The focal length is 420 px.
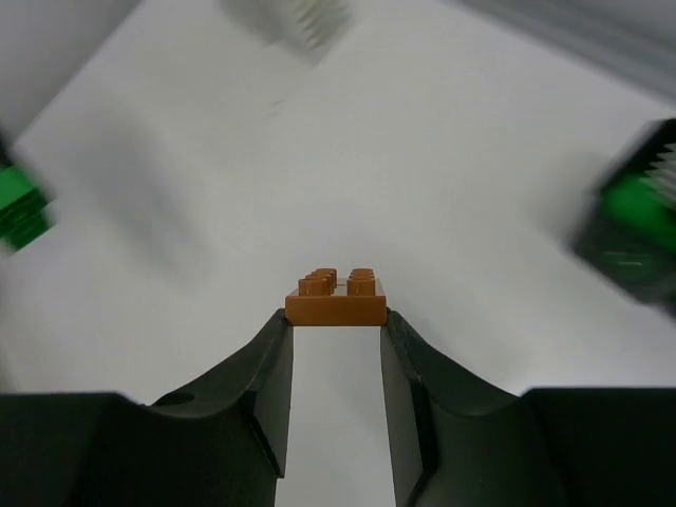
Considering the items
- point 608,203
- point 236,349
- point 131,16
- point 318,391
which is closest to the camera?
point 608,203

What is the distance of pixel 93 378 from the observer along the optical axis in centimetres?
47.2

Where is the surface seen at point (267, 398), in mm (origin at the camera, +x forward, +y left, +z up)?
(89, 17, -30)

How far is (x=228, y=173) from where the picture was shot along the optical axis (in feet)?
1.626

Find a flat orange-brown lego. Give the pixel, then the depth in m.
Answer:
(336, 301), 0.130 m

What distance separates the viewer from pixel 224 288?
453 millimetres

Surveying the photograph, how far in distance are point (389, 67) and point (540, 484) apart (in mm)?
493

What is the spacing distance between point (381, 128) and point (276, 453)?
40.1 centimetres

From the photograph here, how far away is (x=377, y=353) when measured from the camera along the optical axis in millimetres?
385

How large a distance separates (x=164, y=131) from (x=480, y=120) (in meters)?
0.399

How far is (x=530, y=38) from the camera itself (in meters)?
0.427

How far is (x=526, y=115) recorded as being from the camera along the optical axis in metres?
0.405

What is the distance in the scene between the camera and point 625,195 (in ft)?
1.016

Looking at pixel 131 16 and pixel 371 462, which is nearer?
pixel 371 462

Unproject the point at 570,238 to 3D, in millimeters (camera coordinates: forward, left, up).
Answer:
(361, -197, 18)

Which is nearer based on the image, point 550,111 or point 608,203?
point 608,203

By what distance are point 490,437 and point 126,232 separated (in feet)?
1.831

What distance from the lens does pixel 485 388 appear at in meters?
0.079

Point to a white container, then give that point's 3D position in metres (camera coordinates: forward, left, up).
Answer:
[307,16], at (0.452, 0.041, 0.265)
